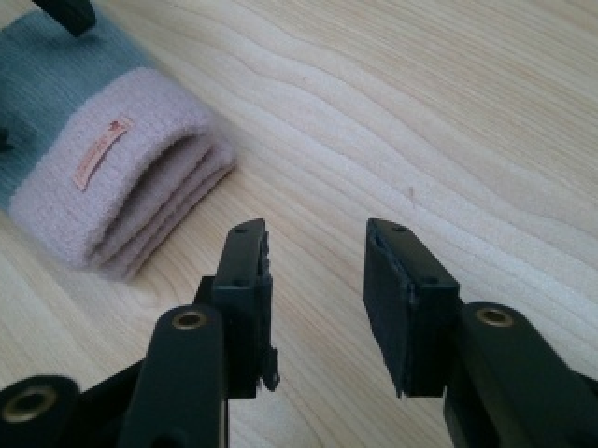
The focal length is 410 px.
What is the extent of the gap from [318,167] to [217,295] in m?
0.117

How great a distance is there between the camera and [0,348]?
167 millimetres

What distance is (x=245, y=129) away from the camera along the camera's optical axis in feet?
0.626

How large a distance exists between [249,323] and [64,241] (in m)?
0.102

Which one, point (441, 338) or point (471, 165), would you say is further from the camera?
point (471, 165)

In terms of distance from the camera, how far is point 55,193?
0.149m

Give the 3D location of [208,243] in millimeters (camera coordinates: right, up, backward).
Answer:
(-39, -8, -174)

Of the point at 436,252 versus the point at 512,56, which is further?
the point at 512,56

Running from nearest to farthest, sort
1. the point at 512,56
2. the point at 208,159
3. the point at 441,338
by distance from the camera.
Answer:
the point at 441,338 < the point at 208,159 < the point at 512,56

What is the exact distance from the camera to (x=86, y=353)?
0.534 feet

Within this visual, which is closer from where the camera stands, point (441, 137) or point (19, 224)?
point (19, 224)

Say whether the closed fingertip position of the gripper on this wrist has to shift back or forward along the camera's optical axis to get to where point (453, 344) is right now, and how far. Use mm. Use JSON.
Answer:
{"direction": "back", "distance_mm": 40}

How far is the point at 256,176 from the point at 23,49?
0.139 m

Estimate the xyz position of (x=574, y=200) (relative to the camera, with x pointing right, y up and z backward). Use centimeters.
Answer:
(10.9, 0.9, -16.4)

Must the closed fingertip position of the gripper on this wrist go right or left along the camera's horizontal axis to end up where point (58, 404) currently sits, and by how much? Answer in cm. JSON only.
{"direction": "left", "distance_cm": 3.6}

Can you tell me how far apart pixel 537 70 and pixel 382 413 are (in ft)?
0.531

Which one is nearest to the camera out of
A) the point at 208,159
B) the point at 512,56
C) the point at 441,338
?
the point at 441,338

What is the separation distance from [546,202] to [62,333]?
20.6cm

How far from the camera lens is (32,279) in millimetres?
176

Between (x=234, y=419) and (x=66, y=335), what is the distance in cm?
8.0

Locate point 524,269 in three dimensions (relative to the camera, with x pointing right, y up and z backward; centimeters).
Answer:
(8.5, -1.7, -15.8)

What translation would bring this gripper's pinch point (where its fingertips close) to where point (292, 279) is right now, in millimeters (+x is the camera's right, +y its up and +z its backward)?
(-7, -16, -53)

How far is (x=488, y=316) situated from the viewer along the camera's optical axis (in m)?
0.071

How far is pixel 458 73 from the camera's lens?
0.620ft

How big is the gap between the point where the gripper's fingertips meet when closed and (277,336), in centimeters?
6.0

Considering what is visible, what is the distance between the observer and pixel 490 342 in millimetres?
63

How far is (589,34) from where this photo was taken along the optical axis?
0.618 ft
